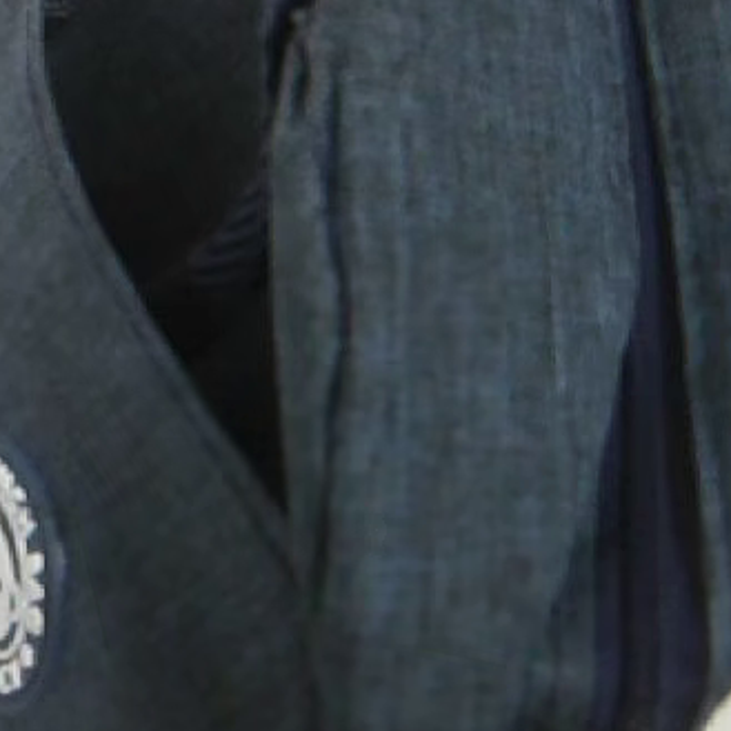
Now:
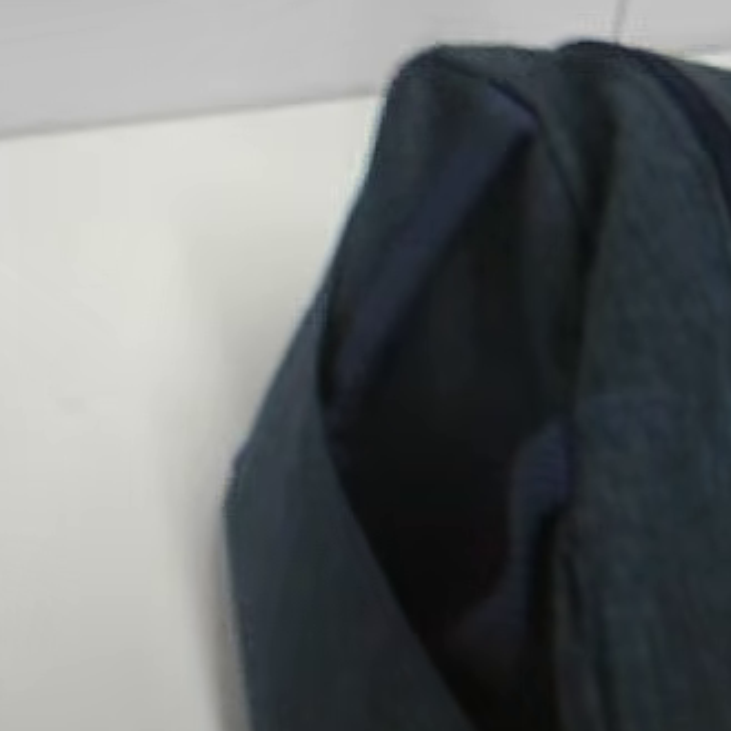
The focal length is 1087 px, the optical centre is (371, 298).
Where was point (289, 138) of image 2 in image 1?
out of view
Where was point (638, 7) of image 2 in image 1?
out of view
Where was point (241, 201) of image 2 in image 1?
out of view
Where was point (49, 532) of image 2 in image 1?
out of view
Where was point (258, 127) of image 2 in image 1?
out of view
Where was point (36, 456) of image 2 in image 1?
out of view
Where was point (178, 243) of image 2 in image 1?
out of view
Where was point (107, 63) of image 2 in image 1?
out of view
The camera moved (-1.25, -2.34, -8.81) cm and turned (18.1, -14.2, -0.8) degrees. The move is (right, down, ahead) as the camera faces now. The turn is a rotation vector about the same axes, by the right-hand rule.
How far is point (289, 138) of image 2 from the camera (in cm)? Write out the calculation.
Match in image 1: out of view, so can't triangulate
Depth by eye: about 52.8 cm
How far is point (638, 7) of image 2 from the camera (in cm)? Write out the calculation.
Match in image 1: out of view, so can't triangulate
Depth by eye: about 67.5 cm
